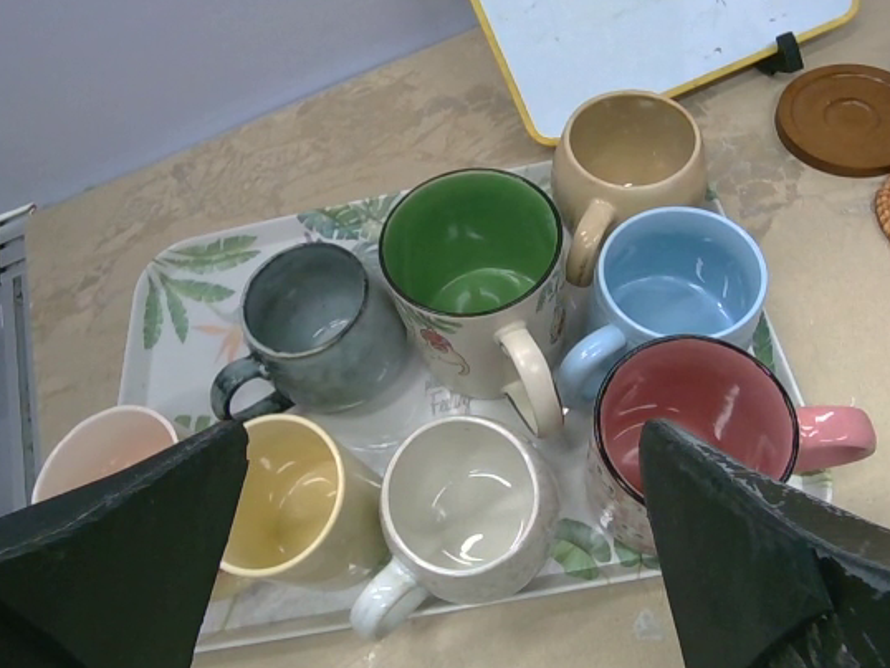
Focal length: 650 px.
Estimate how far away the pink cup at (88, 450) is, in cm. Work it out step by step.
Physical span: about 7.6 cm
Edge pixels: (40, 472), (164, 417)
Span in pixels = sqrt((164 - 40)^2 + (472 - 417)^2) = 136 px
Depth = focal length * physical span / span in pixels = 650 * 7.6 / 136 = 36.3 cm
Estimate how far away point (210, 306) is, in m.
0.50
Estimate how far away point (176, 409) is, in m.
0.46
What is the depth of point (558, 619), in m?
0.36
